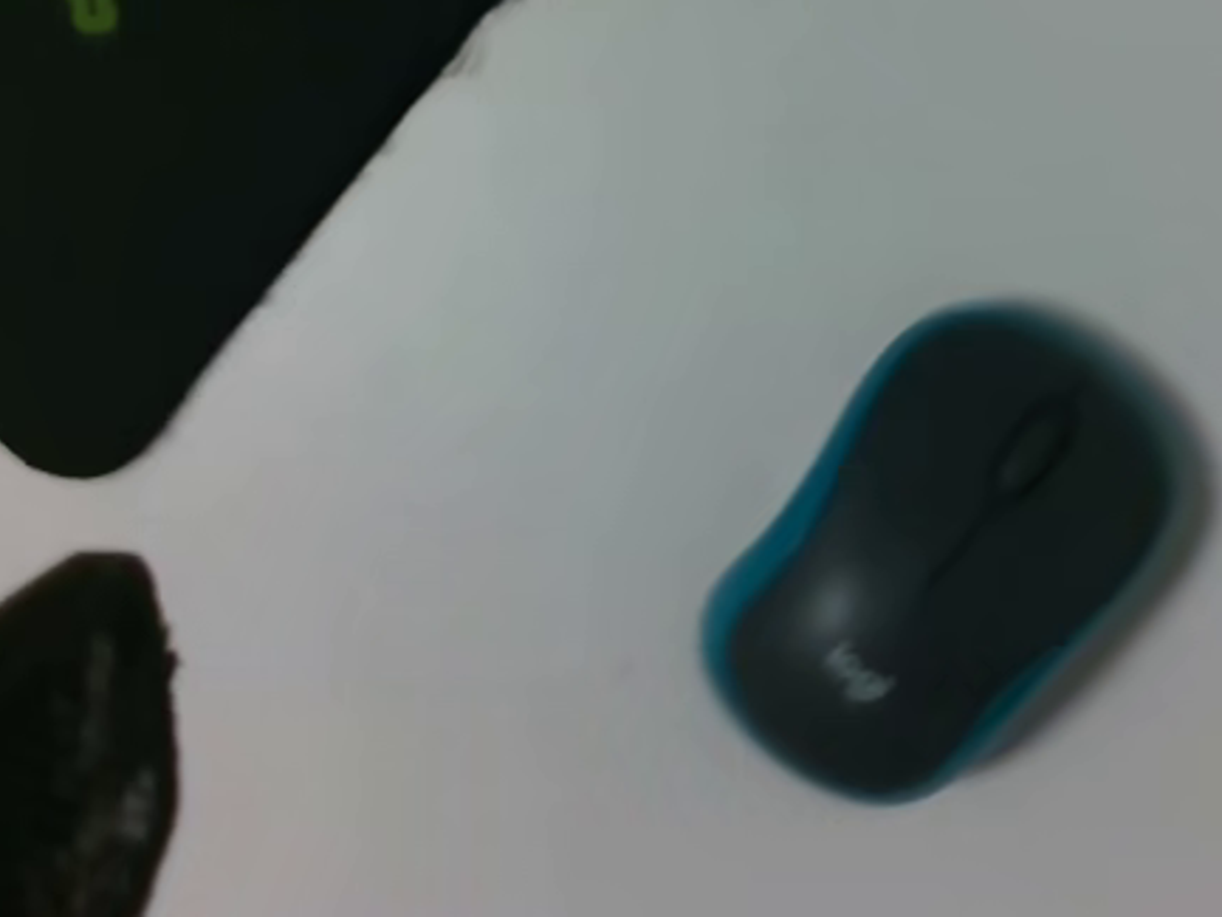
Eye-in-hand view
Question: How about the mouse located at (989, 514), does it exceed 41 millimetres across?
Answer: Yes.

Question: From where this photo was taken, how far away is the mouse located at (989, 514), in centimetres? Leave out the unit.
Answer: 29.0

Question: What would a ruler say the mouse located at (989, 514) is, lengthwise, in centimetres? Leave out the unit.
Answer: 9.6

